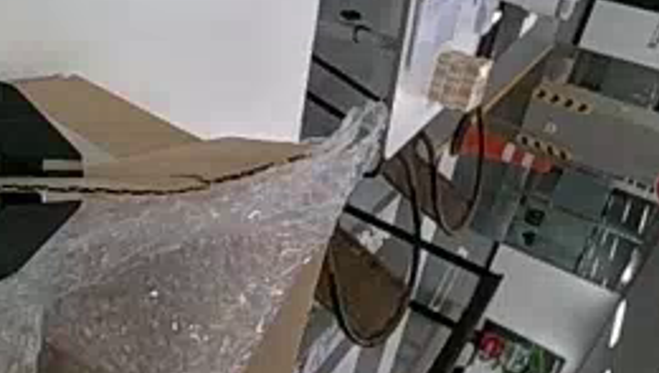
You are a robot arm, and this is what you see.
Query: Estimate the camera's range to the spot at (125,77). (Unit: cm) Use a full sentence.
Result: The estimated depth of the spot at (125,77) from the camera is 33.6 cm.
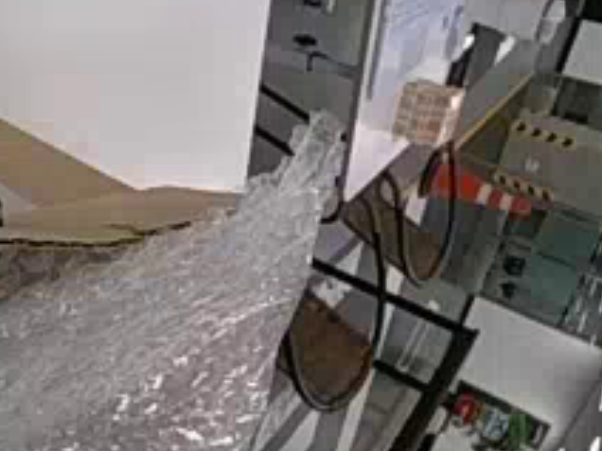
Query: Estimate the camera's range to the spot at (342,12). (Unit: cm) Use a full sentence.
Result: The estimated depth of the spot at (342,12) from the camera is 249.1 cm.
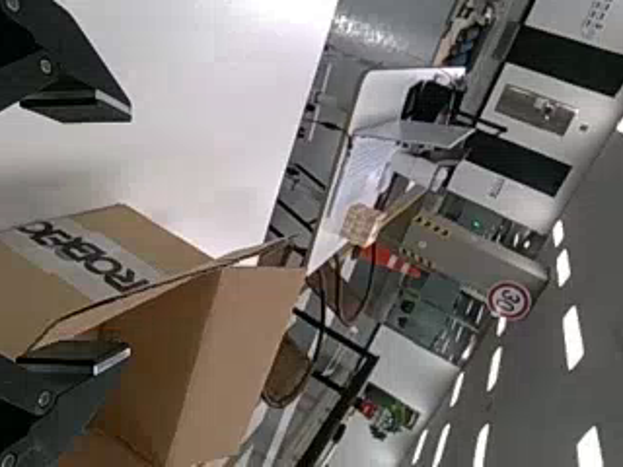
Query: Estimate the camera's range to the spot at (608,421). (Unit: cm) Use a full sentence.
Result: The estimated depth of the spot at (608,421) from the camera is 334.4 cm.
